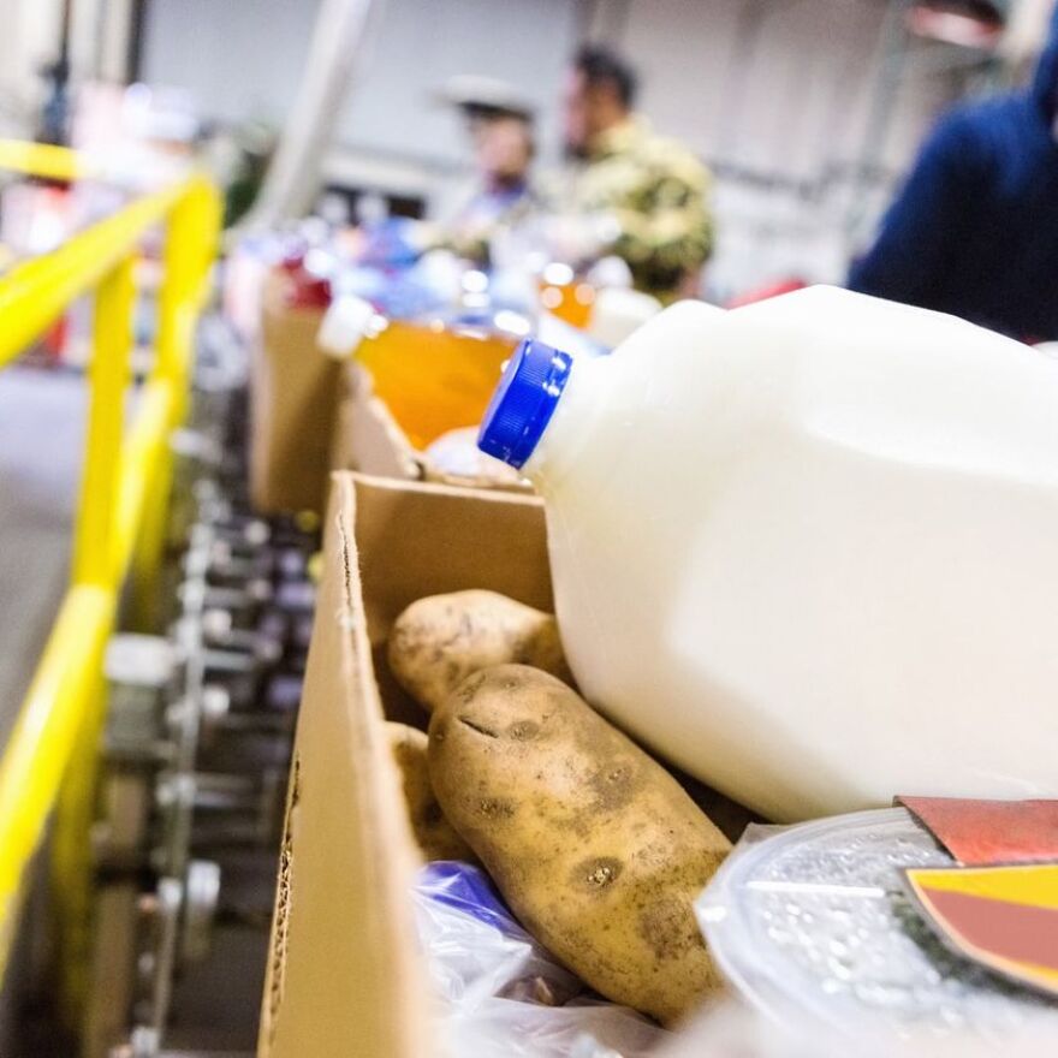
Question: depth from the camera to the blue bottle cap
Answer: I'd say 53.5 cm.

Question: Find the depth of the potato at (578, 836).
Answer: Roughly 51.6 cm.

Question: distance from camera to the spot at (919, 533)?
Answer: Around 50.5 cm.

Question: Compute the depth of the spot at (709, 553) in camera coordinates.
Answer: 51.4 cm, roughly.

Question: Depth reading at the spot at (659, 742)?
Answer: About 54.2 cm.

